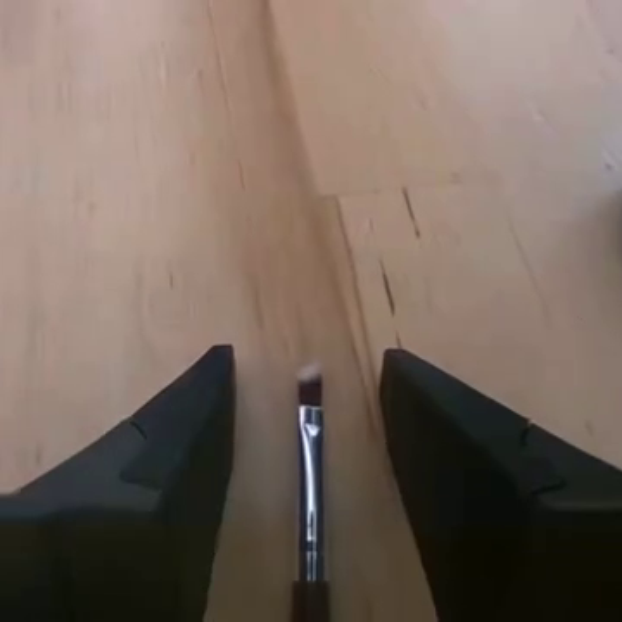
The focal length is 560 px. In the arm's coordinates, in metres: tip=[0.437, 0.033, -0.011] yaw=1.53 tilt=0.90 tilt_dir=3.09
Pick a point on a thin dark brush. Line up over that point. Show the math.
Thin dark brush: at (310, 453)
Spot straight below the gripper: (319, 408)
Error right in the image ≈ -0.003 m
Error up in the image ≈ -0.010 m
Image right, in the arm's axes = (cos(yaw), sin(yaw)) = (cos(1.53), sin(1.53)) = (0.041, 0.999)
Image up, in the arm's axes = (-sin(yaw), cos(yaw)) = (-0.999, 0.041)
Move = error right · image right + error up · image up = -0.003 · (0.041, 0.999) + (-0.010) · (-0.999, 0.041) = (0.010, -0.003) m
New position = tip + move = (0.437, 0.033) + (0.010, -0.003) = (0.447, 0.030) m
Distance to move = √(0.010² + (-0.003)²) = 0.010 m
Already lined up (within 0.02 m)? 0.010 < 0.02, so yes
